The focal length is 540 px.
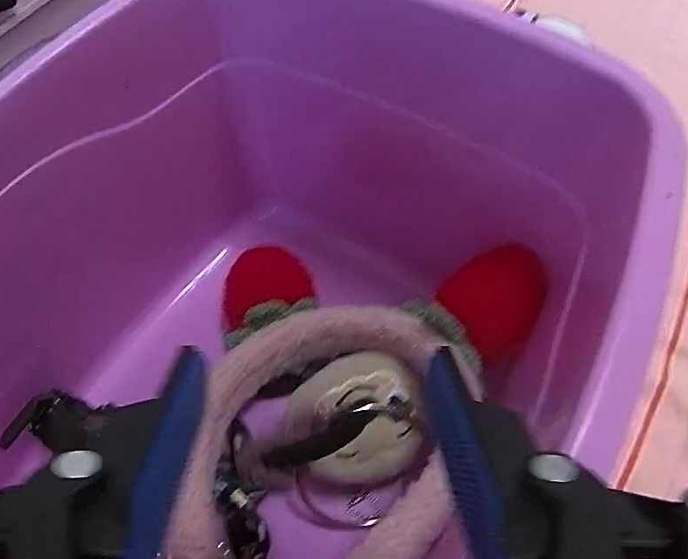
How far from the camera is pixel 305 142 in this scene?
1.013 ft

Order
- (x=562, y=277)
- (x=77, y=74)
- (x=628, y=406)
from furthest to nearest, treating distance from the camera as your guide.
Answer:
(x=562, y=277)
(x=77, y=74)
(x=628, y=406)

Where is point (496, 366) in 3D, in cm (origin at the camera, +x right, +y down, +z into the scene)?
(7.3, 4.3, 25.1)

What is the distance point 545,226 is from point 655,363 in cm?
14.0

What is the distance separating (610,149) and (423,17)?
0.316 ft

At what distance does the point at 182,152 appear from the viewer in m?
0.292

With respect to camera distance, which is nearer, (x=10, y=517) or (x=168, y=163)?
(x=10, y=517)

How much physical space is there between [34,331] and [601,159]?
285 mm

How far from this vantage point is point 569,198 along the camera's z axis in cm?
22.8

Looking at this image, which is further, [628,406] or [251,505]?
[251,505]

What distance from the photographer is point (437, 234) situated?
12.01 inches

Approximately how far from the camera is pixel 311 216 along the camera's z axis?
0.361 meters

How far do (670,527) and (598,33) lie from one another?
53.6cm

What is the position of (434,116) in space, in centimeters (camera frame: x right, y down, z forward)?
(4.4, -7.7, 24.6)

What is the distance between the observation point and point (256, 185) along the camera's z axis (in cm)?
35.4

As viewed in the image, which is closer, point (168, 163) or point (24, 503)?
point (24, 503)

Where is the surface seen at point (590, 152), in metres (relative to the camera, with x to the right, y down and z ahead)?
(0.104, -0.051, 0.204)

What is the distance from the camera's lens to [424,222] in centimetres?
30.4

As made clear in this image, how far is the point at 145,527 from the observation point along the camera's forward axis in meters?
0.074

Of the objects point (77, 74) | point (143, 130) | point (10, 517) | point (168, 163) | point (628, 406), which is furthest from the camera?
point (168, 163)

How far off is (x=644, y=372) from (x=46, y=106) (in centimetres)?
24.5

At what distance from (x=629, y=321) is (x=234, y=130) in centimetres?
25.5

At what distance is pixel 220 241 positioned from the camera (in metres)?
0.357
